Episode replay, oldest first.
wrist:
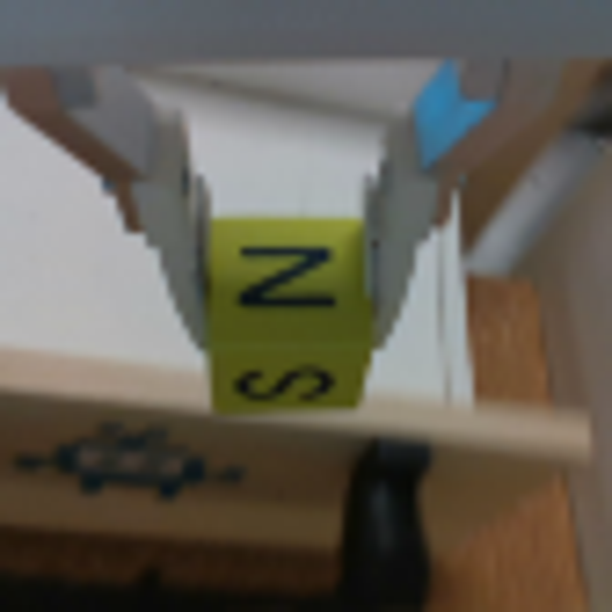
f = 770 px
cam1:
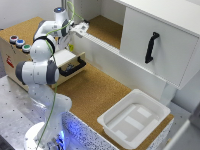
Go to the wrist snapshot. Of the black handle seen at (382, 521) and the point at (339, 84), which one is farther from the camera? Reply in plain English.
The point at (339, 84) is the farther one.
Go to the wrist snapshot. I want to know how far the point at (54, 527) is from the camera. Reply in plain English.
Approximately 14.9 inches.
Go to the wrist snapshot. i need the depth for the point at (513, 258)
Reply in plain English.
About 27.0 inches from the camera.
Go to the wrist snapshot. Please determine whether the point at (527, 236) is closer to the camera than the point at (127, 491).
No
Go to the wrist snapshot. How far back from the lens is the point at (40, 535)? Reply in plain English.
The camera is 15.6 inches from the point at (40, 535).
